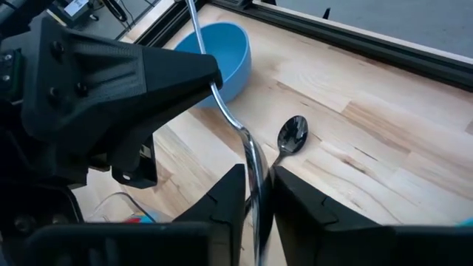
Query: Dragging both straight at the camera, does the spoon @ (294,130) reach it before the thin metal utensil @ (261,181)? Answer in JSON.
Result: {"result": "no"}
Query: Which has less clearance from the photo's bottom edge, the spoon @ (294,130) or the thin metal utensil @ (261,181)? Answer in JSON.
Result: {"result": "the thin metal utensil"}
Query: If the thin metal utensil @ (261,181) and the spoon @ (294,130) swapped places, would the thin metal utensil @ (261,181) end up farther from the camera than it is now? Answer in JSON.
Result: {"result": "yes"}
